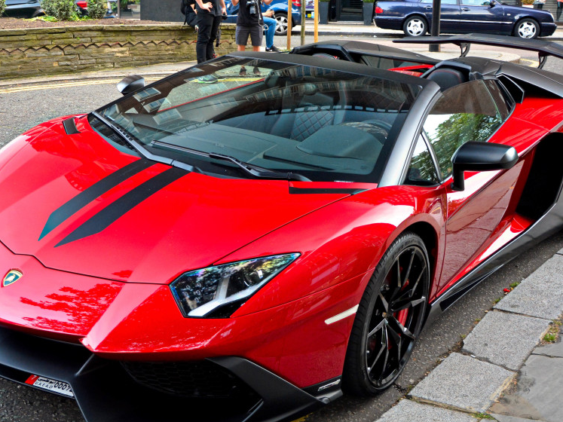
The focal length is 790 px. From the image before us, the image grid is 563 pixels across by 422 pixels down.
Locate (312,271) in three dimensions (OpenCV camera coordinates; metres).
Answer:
(0.10, 0.20, 2.65)

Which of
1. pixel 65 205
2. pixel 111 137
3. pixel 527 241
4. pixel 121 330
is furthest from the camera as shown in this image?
pixel 527 241

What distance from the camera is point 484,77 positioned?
14.3 ft

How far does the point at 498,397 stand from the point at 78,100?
733cm

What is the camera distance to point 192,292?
2.52m

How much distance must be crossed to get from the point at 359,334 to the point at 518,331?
3.97 feet

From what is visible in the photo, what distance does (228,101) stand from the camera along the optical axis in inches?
152

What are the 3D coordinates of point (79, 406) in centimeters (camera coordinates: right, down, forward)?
(-61, 60, 238)

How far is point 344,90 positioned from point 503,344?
52.7 inches

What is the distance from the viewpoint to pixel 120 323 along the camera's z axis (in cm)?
243

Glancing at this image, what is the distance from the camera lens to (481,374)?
3357 millimetres

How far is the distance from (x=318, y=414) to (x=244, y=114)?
1.40 m

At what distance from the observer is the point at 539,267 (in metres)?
4.67

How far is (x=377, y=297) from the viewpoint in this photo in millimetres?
2997

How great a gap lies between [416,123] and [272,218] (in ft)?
3.20

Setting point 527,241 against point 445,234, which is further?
point 527,241

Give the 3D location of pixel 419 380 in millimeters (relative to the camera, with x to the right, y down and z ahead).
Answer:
(564, 700, 3354)

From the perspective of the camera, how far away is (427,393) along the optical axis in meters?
3.20

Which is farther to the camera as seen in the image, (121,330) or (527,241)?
(527,241)

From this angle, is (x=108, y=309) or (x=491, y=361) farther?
(x=491, y=361)

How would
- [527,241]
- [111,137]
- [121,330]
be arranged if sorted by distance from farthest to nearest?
[527,241] → [111,137] → [121,330]

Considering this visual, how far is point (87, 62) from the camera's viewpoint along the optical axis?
12461 mm

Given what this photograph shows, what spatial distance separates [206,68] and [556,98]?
7.09ft
